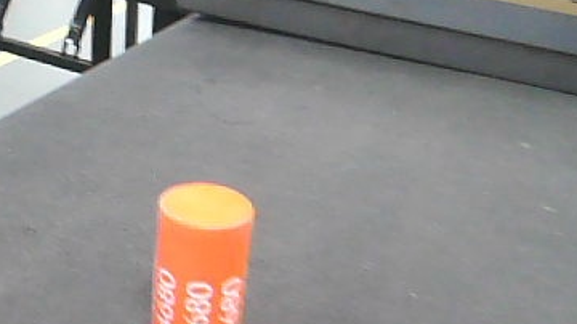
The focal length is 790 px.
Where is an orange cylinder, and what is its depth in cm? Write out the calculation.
Position in the image: (205, 218)
Opposite edges: (155, 270), (246, 278)
Size in pixels = √((246 − 155)² + (278 − 270)²) = 91 px
Physical size ≈ 4.2 cm
Depth = focal length × physical size / size in pixels = 790 × 4.2 / 91 = 36.5 cm
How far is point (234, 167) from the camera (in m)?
0.57
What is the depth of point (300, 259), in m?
0.48
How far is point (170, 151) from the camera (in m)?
0.59
